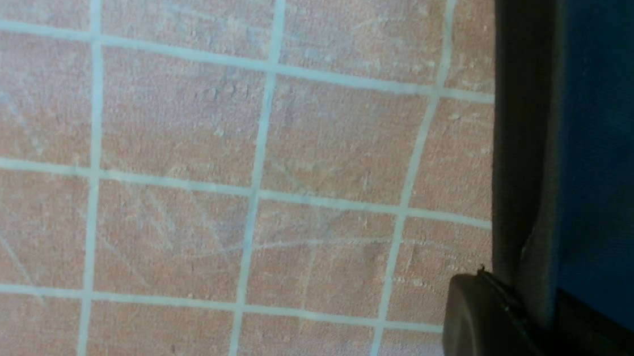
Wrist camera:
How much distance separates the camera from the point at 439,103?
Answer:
15.9 cm
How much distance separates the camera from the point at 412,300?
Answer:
17.5 cm
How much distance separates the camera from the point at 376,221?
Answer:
16.7 cm
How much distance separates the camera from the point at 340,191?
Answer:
16.3 cm
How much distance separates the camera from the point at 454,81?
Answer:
15.8 cm
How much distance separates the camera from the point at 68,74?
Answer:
14.5 cm
